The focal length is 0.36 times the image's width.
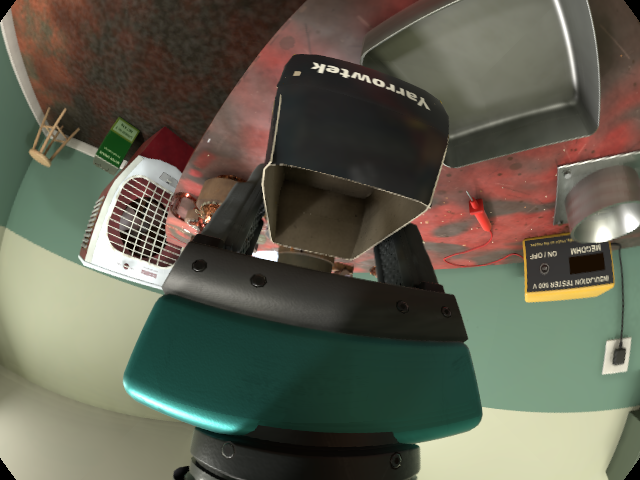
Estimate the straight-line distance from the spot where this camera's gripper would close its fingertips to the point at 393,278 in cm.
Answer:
7.1

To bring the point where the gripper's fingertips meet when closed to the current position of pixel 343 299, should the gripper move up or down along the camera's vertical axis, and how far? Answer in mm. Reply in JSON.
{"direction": "down", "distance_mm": 45}

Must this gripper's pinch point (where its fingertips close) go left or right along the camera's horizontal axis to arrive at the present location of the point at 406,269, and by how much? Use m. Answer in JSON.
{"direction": "right", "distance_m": 0.033}

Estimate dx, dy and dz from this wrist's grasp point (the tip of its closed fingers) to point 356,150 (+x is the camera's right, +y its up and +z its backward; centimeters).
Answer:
(0.7, -0.1, 8.3)

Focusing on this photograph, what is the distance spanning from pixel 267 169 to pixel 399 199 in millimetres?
67

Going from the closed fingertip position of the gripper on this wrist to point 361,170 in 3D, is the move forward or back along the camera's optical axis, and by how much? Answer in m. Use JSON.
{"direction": "back", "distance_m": 0.083}

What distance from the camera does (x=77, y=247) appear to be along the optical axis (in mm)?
1356

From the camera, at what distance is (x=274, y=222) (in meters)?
0.156

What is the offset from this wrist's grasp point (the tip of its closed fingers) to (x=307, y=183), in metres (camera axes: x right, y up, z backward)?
(-0.014, 0.015, -0.024)

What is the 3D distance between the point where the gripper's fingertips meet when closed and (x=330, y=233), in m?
0.029

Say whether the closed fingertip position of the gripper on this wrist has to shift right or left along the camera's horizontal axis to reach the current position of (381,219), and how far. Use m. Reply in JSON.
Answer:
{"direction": "right", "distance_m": 0.031}

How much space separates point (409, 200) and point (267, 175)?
0.062 meters

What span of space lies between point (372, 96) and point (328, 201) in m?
0.111

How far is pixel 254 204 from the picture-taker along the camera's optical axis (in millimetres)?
104

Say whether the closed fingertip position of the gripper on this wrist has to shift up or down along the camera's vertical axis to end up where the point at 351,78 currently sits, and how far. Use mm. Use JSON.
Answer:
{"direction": "up", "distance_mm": 30}

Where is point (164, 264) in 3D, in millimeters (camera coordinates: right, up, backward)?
(-1093, -172, -1384)

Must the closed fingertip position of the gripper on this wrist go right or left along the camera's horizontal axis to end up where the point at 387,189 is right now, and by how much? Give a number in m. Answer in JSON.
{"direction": "right", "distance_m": 0.017}

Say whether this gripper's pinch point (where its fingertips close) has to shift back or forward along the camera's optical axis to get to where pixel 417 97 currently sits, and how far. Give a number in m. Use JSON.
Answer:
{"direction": "back", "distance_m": 0.076}

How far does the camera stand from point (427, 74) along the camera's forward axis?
13.2 cm

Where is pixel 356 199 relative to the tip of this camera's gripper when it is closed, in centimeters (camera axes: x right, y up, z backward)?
(2.4, 0.3, -3.0)
